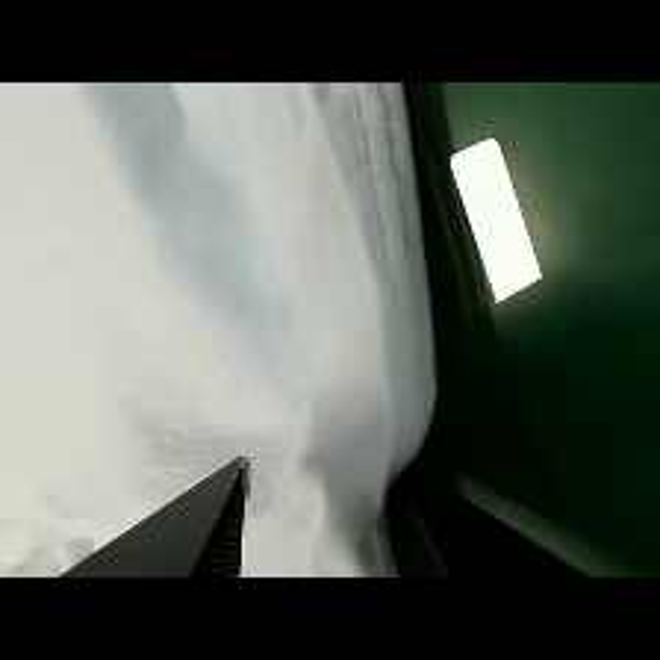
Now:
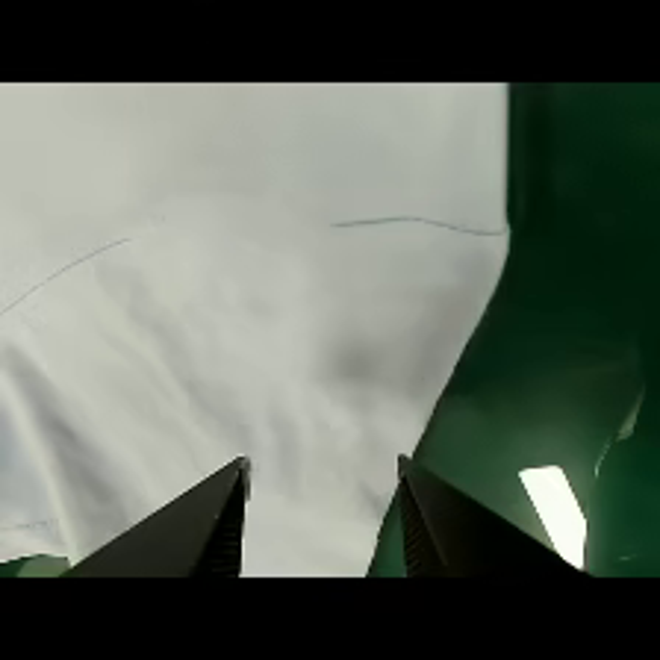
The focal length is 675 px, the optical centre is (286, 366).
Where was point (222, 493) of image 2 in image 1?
on the gripper
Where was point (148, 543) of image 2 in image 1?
on the gripper
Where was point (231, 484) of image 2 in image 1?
on the gripper
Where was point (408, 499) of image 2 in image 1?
on the gripper
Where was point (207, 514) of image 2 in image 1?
on the gripper
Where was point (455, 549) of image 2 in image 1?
on the gripper
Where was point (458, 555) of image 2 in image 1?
on the gripper
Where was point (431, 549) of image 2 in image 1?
on the gripper
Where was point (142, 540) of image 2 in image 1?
on the gripper
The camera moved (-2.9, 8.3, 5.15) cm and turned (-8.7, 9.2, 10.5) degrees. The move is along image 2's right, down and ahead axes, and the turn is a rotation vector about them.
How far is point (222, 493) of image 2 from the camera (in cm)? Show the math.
In image 1: it moves with the camera, so can't triangulate
Estimated depth ≈ 16.9 cm
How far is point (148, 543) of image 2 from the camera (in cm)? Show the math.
In image 1: it moves with the camera, so can't triangulate
Estimated depth ≈ 14.1 cm
